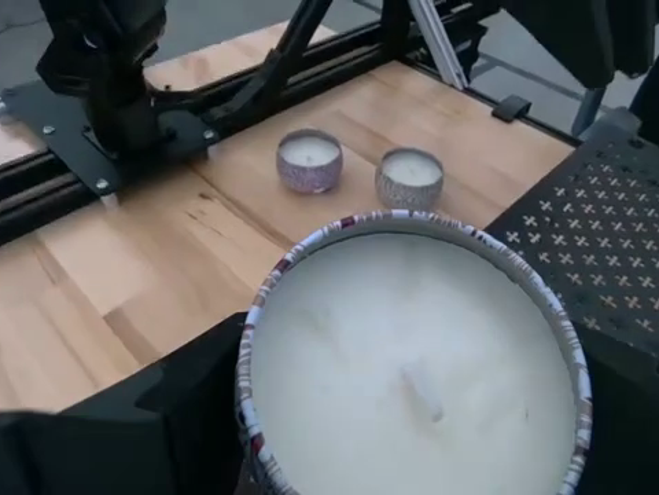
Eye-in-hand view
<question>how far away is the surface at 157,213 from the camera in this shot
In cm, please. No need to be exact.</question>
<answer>40 cm</answer>
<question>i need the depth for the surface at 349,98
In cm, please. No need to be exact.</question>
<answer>53 cm</answer>
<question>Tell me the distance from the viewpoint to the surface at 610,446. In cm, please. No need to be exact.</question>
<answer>7 cm</answer>
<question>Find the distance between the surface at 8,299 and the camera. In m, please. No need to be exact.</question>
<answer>0.33 m</answer>
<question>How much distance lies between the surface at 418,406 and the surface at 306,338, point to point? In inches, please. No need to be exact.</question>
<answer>1 in</answer>
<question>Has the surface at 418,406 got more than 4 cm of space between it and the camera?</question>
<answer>yes</answer>
